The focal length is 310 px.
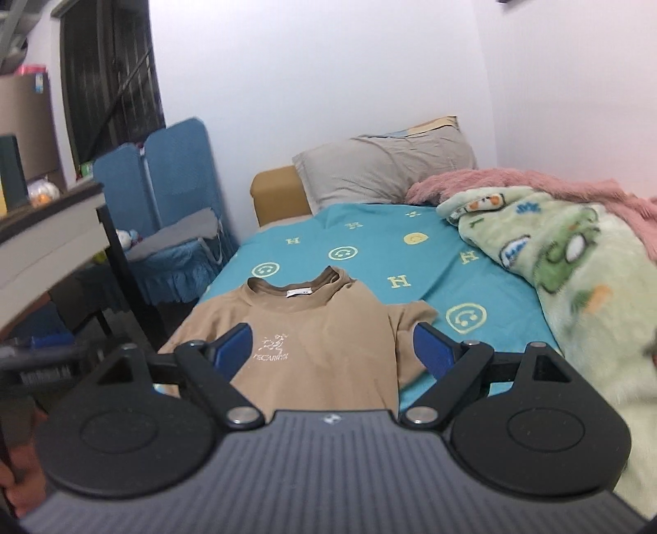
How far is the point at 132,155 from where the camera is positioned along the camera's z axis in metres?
1.27

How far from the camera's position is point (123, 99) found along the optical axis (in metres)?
1.28

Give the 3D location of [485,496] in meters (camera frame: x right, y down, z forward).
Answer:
(0.024, 0.038, 0.033)

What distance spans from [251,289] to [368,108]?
92.7cm

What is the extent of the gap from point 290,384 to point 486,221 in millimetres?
548

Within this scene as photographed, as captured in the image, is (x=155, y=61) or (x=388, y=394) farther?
(x=155, y=61)

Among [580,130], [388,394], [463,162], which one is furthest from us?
[463,162]

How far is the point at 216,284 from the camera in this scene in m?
0.78

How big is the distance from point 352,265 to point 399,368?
35.1cm

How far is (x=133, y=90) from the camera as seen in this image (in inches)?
49.36

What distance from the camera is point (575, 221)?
1.361 feet

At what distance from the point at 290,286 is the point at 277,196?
0.65 meters

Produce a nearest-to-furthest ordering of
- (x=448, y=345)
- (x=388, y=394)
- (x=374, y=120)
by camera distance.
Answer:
1. (x=448, y=345)
2. (x=388, y=394)
3. (x=374, y=120)

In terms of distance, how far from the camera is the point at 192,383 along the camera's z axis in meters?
0.07

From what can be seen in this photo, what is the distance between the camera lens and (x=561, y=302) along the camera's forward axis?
36.4cm

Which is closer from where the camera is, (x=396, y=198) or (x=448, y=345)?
(x=448, y=345)

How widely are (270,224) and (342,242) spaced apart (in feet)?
1.35

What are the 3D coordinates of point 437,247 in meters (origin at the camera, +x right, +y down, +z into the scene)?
(0.254, -0.022, 0.730)

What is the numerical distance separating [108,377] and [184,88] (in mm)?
1545

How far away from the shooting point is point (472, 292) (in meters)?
0.55

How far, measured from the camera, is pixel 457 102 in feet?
3.73

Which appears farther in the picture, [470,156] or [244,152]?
[244,152]

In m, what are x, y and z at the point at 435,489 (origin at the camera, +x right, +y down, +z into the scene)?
(0.016, 0.037, 0.036)
